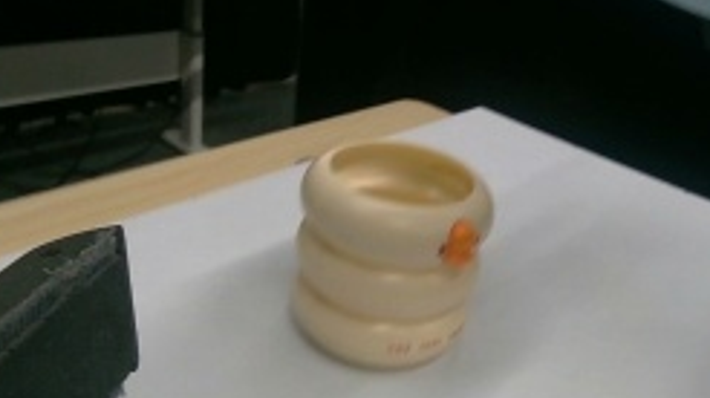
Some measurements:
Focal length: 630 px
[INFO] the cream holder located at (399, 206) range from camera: 297 millimetres
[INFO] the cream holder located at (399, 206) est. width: 91 millimetres
